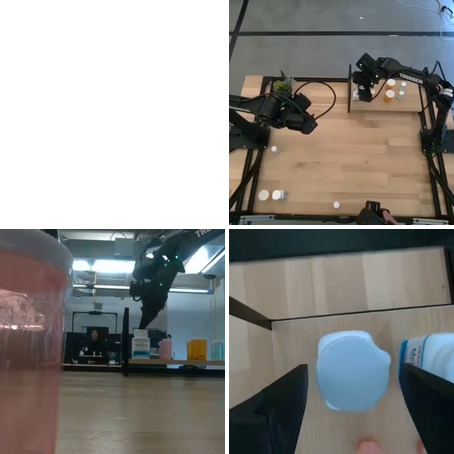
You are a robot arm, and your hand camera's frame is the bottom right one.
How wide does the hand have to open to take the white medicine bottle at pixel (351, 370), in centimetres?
I'd say 3.8cm.

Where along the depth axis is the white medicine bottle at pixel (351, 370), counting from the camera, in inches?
Its depth is about 4.1in.

